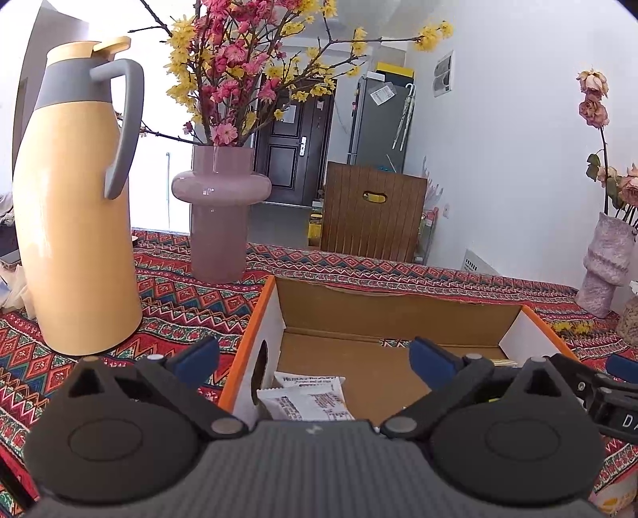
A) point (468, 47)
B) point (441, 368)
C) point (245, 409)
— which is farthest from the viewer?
point (468, 47)

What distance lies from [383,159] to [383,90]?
72.8 centimetres

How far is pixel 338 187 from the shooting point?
43.44 inches

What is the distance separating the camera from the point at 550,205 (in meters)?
0.83

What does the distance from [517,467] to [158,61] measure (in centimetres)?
316.5

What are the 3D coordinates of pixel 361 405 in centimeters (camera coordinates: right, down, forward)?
(4.2, 12.5, 24.5)

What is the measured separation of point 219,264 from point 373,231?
0.81 m

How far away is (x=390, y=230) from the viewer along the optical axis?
1.12m

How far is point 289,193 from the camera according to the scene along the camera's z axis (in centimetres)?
457.3

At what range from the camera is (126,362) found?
23.5 centimetres

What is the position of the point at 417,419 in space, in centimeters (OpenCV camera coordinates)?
(2.4, 3.7, 6.1)

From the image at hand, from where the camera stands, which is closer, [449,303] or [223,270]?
[449,303]

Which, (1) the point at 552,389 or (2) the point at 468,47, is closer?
(1) the point at 552,389

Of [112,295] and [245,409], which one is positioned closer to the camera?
[245,409]

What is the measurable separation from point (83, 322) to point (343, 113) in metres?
4.43

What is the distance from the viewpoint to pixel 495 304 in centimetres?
31.4

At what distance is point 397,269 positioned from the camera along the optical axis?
1.888ft

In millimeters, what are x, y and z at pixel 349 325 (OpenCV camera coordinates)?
(38, 67, 331)

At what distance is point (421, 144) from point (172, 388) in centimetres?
268.0

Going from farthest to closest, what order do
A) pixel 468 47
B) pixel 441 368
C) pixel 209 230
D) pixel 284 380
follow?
pixel 468 47 → pixel 209 230 → pixel 284 380 → pixel 441 368

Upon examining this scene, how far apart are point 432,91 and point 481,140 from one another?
1.03 m

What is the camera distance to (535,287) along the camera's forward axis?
58.5cm

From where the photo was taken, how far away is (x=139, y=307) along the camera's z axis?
11.94 inches
